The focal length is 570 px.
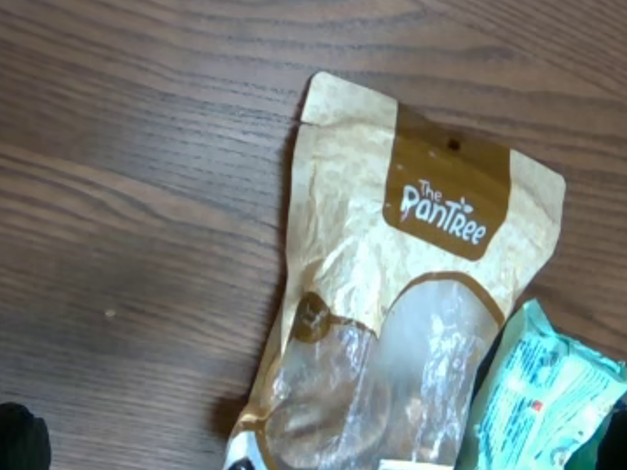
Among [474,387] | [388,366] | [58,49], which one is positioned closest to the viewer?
[58,49]

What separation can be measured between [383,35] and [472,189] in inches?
3.39

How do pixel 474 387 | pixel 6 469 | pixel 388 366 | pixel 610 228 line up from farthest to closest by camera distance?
pixel 610 228, pixel 474 387, pixel 388 366, pixel 6 469

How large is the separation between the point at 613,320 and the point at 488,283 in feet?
0.349

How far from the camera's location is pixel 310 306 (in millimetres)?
253

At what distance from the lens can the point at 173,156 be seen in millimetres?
255

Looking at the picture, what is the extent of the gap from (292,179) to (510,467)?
0.624ft

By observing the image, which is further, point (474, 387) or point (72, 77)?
point (474, 387)

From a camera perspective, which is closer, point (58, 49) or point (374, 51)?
point (58, 49)

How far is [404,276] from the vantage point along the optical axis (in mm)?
267

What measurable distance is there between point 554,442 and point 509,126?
17.5 centimetres

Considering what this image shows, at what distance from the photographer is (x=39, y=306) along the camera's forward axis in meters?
0.247

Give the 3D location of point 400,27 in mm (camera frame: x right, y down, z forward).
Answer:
(43, -102, 277)

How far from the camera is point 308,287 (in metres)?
0.255

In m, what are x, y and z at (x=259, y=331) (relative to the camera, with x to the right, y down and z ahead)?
(-0.026, 0.047, 0.277)

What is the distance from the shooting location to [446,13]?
283 millimetres

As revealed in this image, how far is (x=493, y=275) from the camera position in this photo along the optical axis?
294 millimetres

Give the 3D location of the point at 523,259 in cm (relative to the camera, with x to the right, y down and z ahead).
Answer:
(11.0, 1.3, 29.8)

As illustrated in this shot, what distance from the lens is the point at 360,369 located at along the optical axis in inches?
9.88

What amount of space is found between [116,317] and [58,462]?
7.2 centimetres

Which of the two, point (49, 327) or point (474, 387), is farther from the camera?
point (474, 387)

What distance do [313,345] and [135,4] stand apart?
6.53 inches

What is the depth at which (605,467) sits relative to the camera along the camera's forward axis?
93 millimetres
